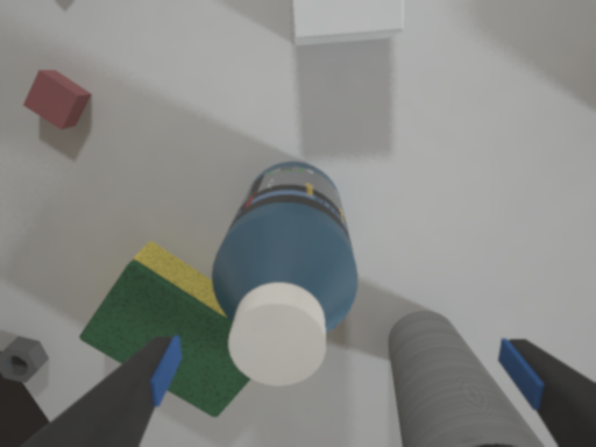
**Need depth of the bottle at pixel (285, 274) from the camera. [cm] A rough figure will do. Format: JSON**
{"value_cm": 14}

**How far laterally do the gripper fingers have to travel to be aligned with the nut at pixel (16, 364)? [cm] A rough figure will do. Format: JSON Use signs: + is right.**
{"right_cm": -21}

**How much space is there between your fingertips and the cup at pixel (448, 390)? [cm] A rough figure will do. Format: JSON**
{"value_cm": 11}

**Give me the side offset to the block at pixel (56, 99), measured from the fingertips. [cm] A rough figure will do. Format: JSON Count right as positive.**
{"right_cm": -14}

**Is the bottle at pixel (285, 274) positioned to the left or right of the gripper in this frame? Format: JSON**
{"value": "left"}

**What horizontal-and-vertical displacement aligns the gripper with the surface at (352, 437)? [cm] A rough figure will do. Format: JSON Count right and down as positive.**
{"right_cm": 3, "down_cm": 18}

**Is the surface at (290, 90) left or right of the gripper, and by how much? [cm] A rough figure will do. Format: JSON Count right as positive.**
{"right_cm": -2}

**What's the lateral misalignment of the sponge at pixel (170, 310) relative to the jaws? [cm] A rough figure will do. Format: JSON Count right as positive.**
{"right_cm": -9}

